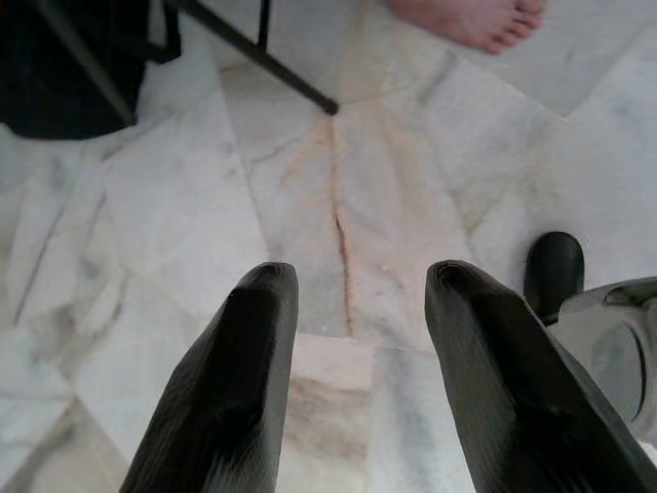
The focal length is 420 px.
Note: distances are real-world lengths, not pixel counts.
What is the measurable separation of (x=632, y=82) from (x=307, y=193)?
0.497 metres

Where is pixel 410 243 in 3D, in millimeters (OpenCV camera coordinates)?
(121, -9, 642)

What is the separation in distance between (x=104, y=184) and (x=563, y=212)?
864mm

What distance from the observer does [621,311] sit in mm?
251

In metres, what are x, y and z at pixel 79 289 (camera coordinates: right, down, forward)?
(-0.532, 0.082, 0.866)

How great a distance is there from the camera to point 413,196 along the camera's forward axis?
64.5cm

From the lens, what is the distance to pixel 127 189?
0.852 meters

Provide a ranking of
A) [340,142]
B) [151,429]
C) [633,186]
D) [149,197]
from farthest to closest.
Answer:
[149,197]
[340,142]
[633,186]
[151,429]

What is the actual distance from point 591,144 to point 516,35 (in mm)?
196

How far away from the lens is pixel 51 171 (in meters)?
0.916

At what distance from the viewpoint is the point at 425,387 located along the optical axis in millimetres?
617

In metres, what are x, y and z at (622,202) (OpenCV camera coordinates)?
(0.399, -0.065, 0.564)

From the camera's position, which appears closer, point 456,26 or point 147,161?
point 456,26

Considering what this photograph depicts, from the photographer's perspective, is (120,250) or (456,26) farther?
(120,250)

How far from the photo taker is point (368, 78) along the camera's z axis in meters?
0.683

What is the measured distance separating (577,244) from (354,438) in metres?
0.431

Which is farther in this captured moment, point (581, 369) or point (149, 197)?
point (149, 197)

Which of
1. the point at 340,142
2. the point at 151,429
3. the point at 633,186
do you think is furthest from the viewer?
the point at 340,142

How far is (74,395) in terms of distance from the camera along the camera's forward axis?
855mm

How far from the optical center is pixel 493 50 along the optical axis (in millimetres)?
622

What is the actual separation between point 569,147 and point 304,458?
0.620m

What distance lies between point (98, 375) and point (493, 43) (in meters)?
0.942

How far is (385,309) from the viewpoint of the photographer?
25.44 inches
